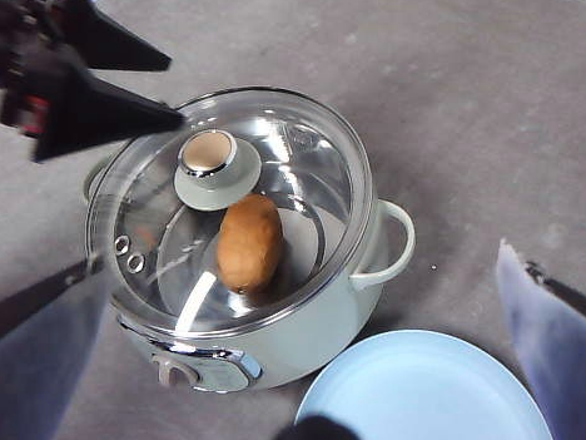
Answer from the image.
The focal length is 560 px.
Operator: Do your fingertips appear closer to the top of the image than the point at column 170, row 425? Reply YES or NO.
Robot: YES
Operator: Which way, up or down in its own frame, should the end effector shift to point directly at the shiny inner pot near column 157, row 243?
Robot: Down
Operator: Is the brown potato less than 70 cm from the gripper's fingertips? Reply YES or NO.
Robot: YES
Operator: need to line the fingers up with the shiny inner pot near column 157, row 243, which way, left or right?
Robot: Left
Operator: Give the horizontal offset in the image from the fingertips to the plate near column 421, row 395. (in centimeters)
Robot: 9.5 cm to the right
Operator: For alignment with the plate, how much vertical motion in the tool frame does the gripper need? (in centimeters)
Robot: 27.9 cm down
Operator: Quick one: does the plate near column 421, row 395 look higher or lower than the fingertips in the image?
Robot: Lower
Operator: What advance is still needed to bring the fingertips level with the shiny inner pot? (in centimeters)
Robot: Approx. 36.3 cm
